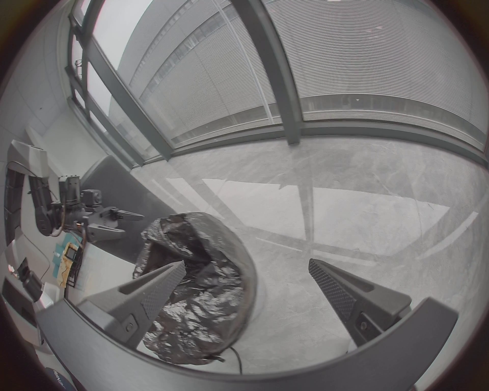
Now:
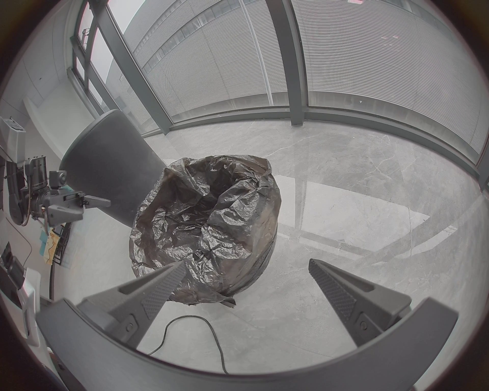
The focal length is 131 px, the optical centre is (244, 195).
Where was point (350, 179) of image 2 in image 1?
[354, 206]
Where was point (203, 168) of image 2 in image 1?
[186, 233]
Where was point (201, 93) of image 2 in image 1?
[195, 119]
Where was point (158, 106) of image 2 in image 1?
[157, 133]
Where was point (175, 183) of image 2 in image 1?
[163, 244]
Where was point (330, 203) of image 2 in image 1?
[333, 239]
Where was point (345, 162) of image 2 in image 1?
[348, 184]
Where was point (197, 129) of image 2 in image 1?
[196, 155]
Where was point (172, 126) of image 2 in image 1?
[173, 153]
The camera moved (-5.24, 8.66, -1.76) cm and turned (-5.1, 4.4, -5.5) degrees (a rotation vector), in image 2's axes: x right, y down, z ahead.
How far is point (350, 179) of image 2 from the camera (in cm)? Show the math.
Same point in image 1: (354, 206)
Lens distortion: too large to triangulate
Estimated depth: about 36.3 cm
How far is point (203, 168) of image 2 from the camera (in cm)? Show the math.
Same point in image 1: (186, 233)
Lens distortion: small
Without the rotation = (186, 233) rotated by (5.1, -4.4, 5.5) degrees = (172, 216)
Disparity in y = 216 - 168 = 48 px
Pixels from centre = 216 - 195 = 21 px
Depth = (focal length * move down - pixels from centre * move ahead) / disparity = (131 * 8.66 - 21 * (-1.76)) / 48 = (1134.46 - (-36.96)) / 48 = 1171.42 / 48 = 24.4 cm
